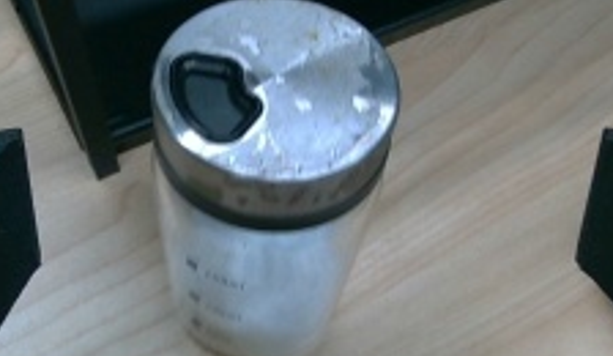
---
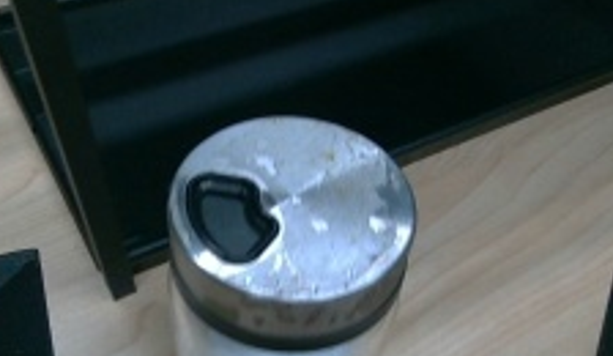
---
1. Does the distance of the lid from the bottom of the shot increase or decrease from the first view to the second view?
decrease
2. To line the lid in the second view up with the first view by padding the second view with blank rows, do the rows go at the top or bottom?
bottom
